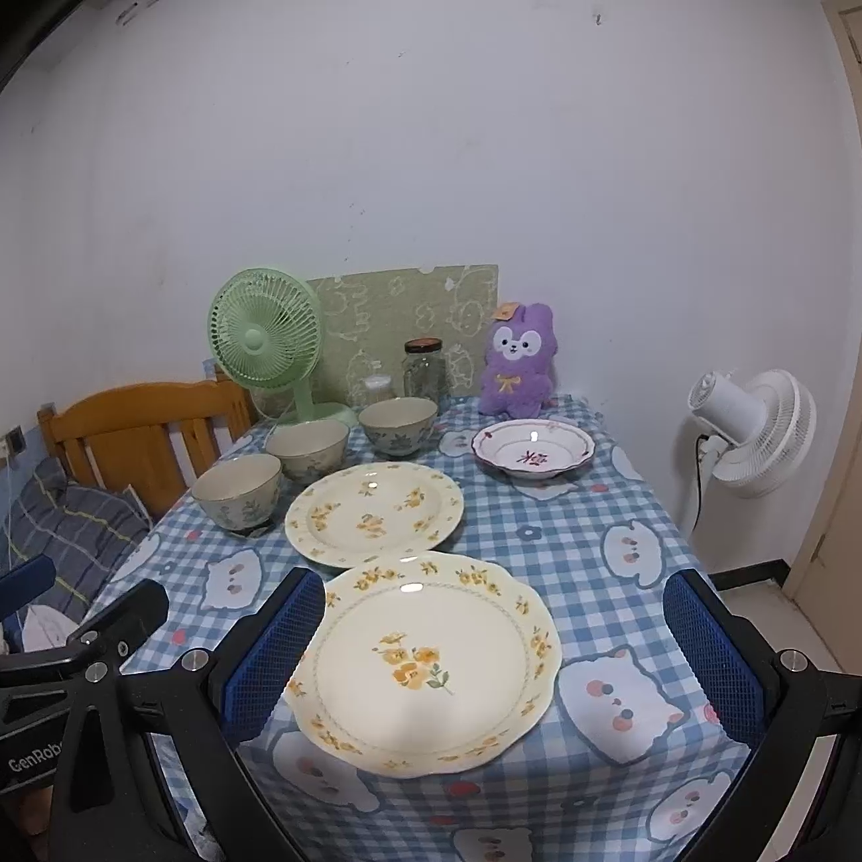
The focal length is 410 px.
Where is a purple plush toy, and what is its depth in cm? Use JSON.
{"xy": [516, 384], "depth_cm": 72.0}
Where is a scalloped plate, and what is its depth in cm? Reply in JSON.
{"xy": [431, 660], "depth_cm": 29.3}
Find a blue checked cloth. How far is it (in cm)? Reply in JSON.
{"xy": [605, 782], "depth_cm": 20.7}
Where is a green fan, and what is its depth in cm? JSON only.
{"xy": [262, 315], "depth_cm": 53.1}
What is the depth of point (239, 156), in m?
0.558
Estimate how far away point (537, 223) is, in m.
0.698
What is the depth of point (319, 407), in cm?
77.6
